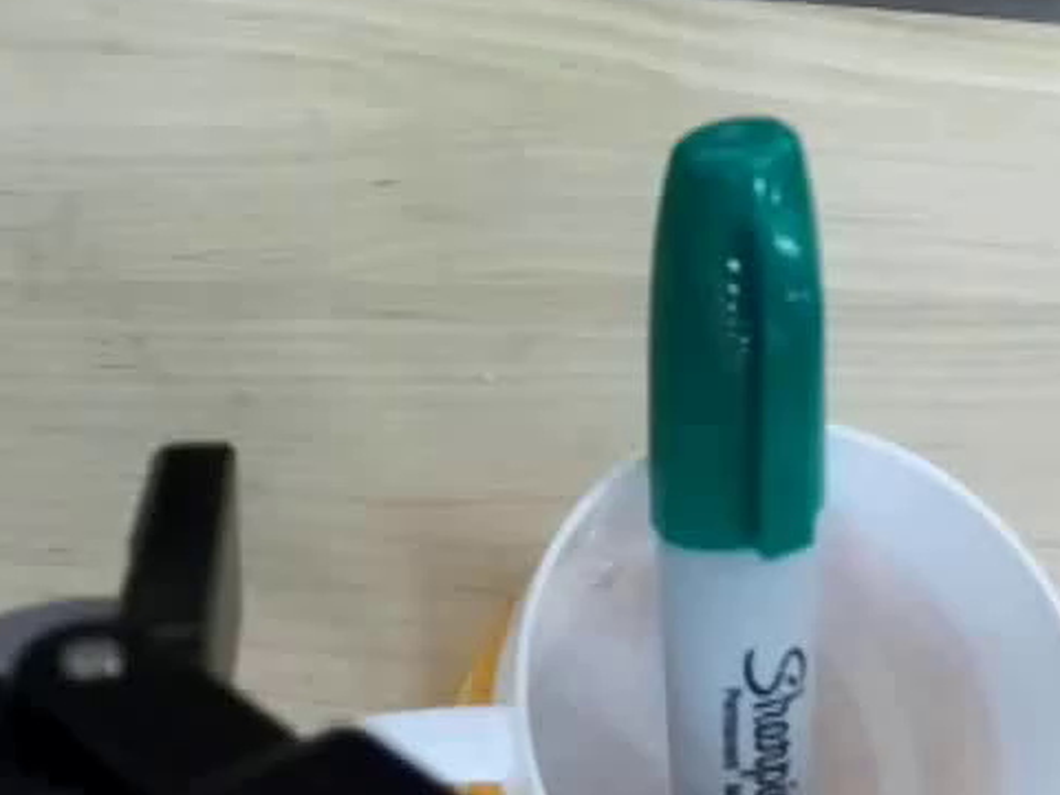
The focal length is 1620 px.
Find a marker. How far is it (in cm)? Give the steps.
Position in the image: (732, 256)
Endpoints: (651, 483), (823, 483)
Span in pixels = 823 − 651 = 172 px
Physical span ≈ 2.0 cm
Distance from the camera = focal length × physical span ÷ span in pixels = 1620 × 2.0 ÷ 172 = 18.8 cm
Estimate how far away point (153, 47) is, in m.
0.31
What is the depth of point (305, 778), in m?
0.09
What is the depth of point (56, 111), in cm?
30.3
